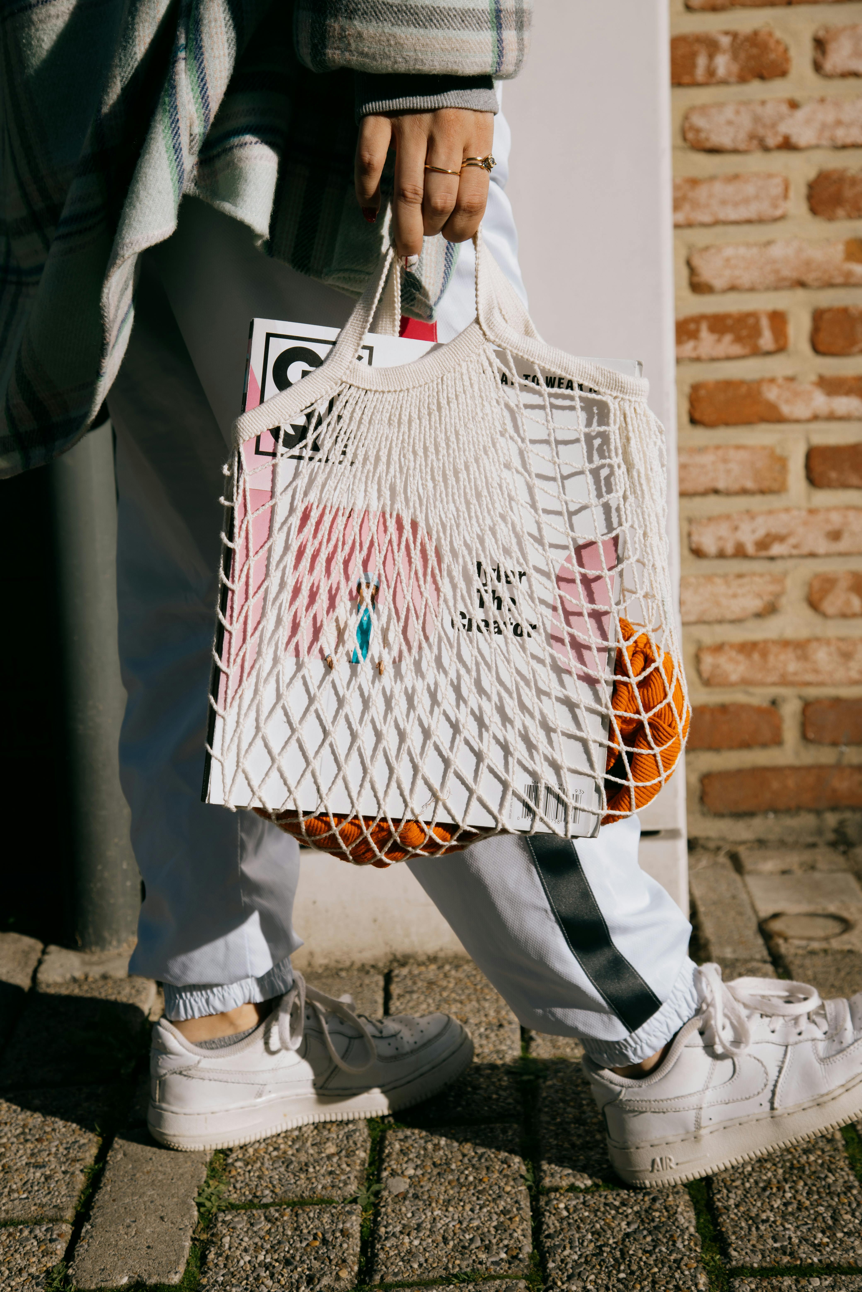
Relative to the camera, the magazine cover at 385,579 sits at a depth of 41.4 inches.
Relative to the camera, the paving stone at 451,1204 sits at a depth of 49.7 inches.
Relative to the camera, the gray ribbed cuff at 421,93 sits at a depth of 40.2 inches.
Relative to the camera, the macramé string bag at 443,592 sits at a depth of 41.3 inches.
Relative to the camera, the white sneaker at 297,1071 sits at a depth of 54.0 inches.
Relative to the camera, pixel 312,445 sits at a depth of 42.1 inches.
